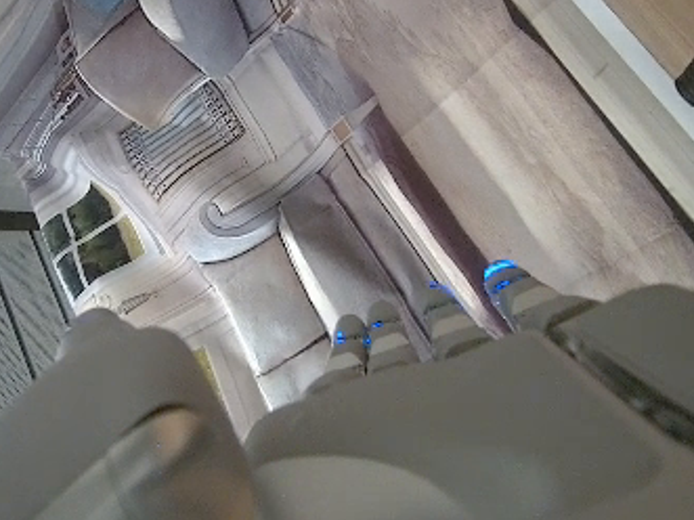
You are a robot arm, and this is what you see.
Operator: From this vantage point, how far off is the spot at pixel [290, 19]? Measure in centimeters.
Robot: The depth is 66.5 centimeters.
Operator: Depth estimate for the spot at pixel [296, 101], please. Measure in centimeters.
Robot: Approximately 67.0 centimeters.
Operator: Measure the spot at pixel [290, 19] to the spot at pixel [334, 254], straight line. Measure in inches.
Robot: They're about 12.6 inches apart.
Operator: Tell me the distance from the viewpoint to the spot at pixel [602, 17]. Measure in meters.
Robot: 0.508 meters.
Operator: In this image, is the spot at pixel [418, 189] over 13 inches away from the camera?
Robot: yes
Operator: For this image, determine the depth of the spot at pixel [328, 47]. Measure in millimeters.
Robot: Looks like 647 millimeters.
